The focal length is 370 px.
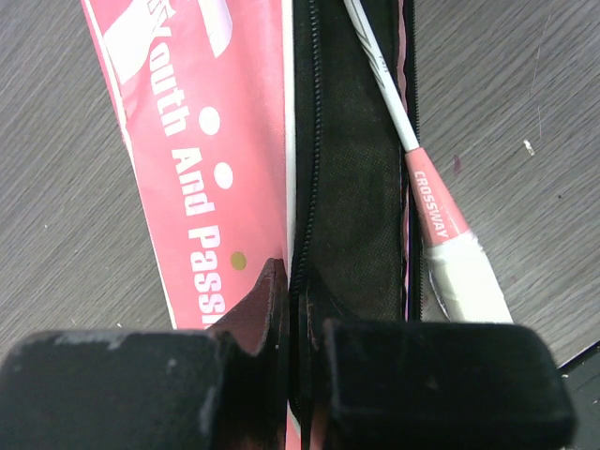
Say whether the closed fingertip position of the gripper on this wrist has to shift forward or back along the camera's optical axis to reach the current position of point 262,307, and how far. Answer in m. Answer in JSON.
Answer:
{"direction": "back", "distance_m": 0.053}

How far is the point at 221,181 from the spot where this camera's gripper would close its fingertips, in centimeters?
6.0

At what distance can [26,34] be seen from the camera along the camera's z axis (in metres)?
0.223

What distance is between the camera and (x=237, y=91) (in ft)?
0.539

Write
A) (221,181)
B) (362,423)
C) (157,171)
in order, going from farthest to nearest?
(157,171), (221,181), (362,423)

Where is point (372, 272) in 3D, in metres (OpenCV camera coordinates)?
(0.036, 0.023, 0.185)

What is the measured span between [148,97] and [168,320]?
12.7 centimetres

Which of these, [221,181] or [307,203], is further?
[221,181]

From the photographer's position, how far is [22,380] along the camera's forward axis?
31 millimetres

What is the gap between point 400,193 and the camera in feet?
0.625

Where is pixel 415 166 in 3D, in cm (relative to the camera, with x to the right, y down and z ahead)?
(5.6, -3.0, 18.0)

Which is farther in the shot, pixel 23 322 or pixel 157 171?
pixel 23 322

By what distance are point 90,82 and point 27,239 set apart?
107 mm

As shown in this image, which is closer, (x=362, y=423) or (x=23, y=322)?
(x=362, y=423)

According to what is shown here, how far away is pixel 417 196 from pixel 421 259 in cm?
3.7

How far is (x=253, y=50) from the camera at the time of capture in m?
0.153

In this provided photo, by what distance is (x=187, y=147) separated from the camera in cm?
18.4

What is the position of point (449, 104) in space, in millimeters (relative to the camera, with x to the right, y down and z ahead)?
(76, -63, 187)

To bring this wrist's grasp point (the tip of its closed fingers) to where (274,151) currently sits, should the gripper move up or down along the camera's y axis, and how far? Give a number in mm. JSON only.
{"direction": "up", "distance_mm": 50}

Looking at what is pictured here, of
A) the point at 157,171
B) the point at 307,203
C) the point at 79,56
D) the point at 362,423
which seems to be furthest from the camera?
the point at 79,56

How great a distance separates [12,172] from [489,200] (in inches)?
11.16

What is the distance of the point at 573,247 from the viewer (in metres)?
0.181

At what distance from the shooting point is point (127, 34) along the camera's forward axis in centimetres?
19.8

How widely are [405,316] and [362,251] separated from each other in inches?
1.62

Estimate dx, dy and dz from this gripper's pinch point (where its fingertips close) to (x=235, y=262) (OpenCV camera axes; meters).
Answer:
(-0.028, -0.001, 0.030)

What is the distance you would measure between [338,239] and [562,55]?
0.462ft

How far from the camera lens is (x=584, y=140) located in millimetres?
178
